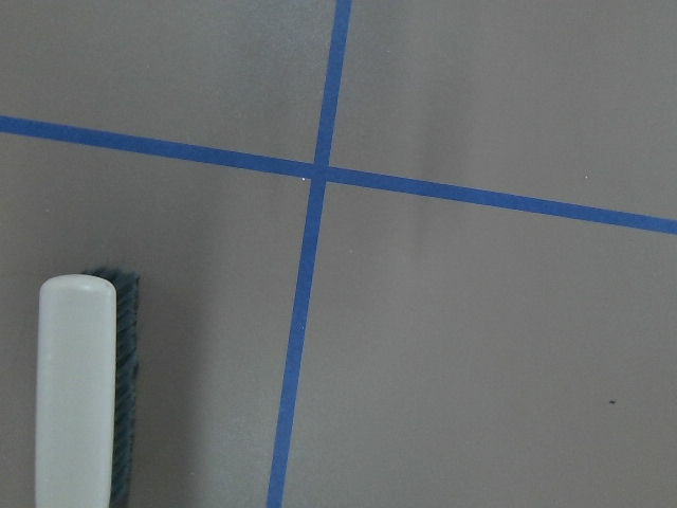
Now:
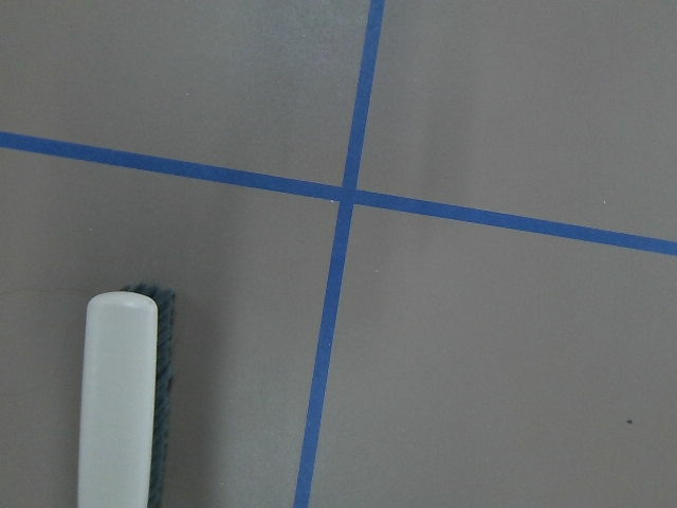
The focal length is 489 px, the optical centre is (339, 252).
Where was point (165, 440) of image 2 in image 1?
[131, 430]
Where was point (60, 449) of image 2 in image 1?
[21, 441]
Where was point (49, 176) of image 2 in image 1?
[1, 154]
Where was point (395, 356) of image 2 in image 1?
[371, 339]
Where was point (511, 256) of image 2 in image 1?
[490, 234]
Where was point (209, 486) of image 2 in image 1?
[179, 477]
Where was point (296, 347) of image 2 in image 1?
[268, 332]
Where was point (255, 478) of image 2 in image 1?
[227, 468]
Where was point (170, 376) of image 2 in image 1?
[136, 363]
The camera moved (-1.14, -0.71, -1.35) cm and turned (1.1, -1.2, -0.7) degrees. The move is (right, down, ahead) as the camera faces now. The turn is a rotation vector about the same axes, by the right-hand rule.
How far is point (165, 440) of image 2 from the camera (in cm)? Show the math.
In image 1: (131, 430)
Lens distortion: small
Without the rotation = (131, 430) rotated by (-1.1, 1.2, 0.7) degrees = (139, 437)
Shift in x = 139 − 165 = -26 px
Pixels from centre = 139 − 339 = -200 px
Depth = (focal length × move right − pixels from centre × move ahead) / shift = (489 × (-1.14) − (-200) × (-1.35)) / (-26) = (-557.46 − 270) / (-26) = -827.46 / (-26) = 31.8 cm
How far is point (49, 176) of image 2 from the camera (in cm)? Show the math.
In image 1: (1, 154)
Lens distortion: small
Without the rotation = (1, 154) rotated by (-1.1, 1.2, 0.7) degrees = (18, 161)
Shift in x = 18 − 49 = -31 px
Pixels from centre = 18 − 339 = -321 px
Depth = (focal length × move right − pixels from centre × move ahead) / shift = (489 × (-1.14) − (-321) × (-1.35)) / (-31) = (-557.46 − 433.35) / (-31) = -990.81 / (-31) = 32.0 cm
